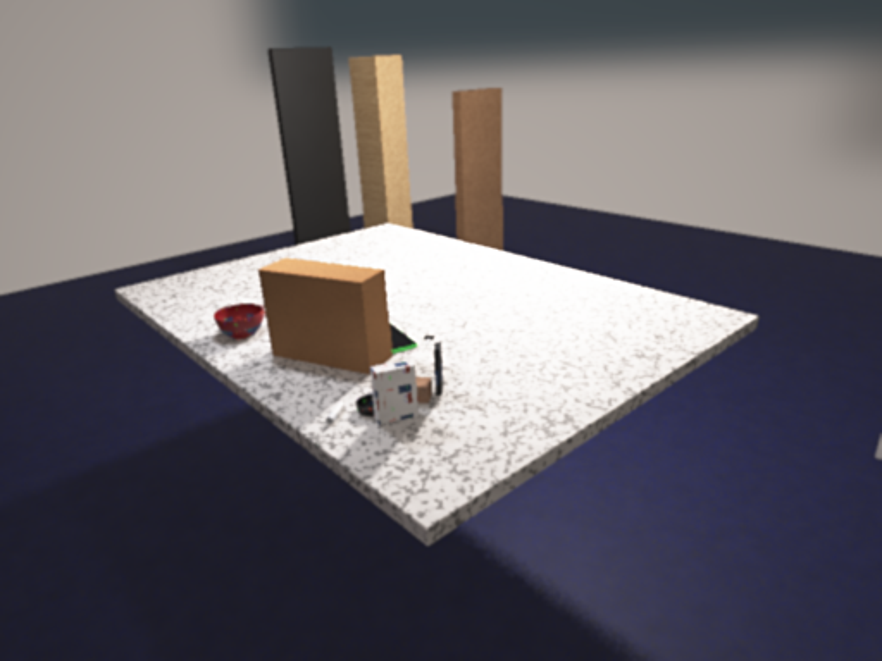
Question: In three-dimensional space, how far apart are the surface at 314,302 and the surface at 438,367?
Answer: approx. 28.5 cm

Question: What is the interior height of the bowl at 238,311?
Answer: approx. 5.3 cm

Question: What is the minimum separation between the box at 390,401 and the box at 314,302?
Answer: approx. 15.6 cm

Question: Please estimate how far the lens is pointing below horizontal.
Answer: approx. 24°

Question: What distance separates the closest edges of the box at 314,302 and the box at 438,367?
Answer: approx. 14.1 cm

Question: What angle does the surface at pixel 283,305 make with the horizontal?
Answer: approx. 90°

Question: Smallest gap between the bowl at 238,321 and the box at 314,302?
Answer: approx. 8.5 cm

